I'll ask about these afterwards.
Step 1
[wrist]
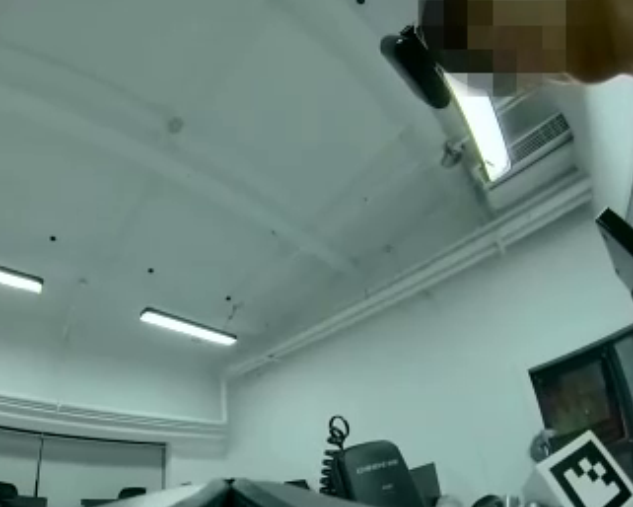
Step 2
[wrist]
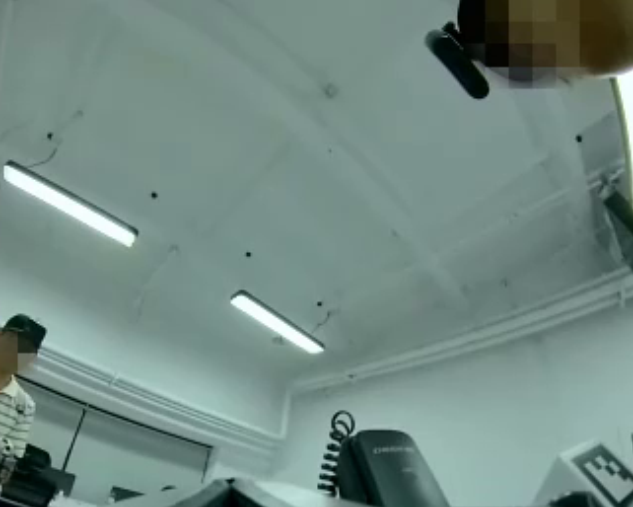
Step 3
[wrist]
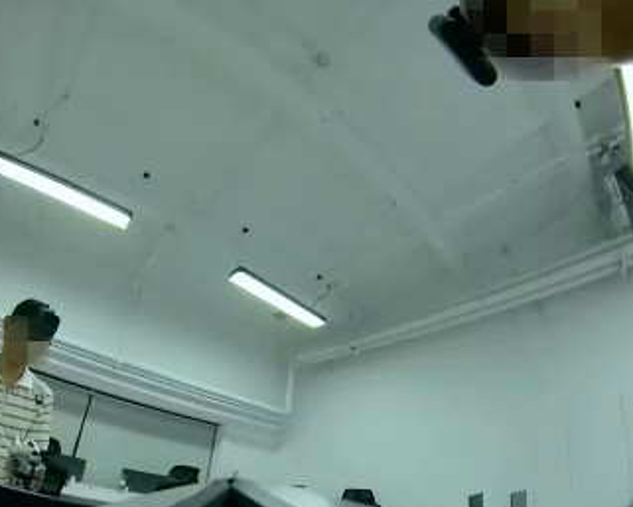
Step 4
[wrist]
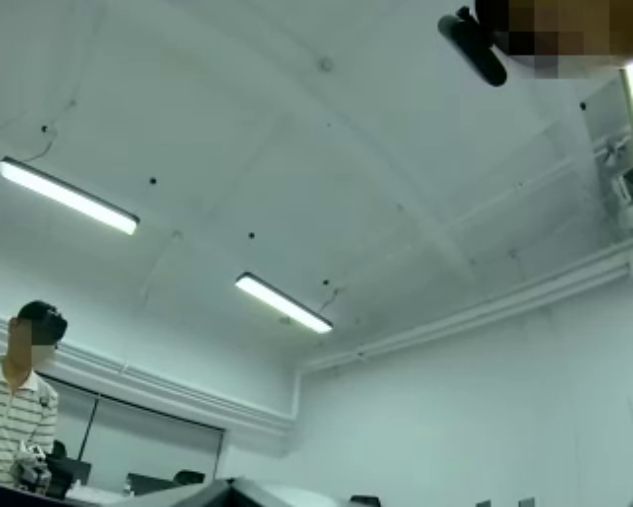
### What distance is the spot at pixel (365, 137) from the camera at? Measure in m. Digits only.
2.40

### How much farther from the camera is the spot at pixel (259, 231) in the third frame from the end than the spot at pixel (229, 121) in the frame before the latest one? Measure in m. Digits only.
0.63

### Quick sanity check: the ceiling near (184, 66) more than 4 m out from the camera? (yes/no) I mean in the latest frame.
No

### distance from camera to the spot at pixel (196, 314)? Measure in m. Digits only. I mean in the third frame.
3.61

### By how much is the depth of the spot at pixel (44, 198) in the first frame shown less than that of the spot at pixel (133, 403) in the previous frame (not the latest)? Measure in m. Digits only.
0.79

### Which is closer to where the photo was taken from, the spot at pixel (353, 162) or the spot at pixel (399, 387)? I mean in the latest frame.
spot at pixel (353, 162)

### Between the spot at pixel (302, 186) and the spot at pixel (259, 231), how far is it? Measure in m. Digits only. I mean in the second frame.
0.62

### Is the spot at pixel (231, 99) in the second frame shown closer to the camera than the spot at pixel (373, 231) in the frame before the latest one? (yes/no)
Yes

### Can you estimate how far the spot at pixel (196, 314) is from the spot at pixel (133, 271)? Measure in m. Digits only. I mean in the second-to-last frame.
1.01

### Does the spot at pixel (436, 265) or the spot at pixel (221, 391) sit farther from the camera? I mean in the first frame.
spot at pixel (221, 391)

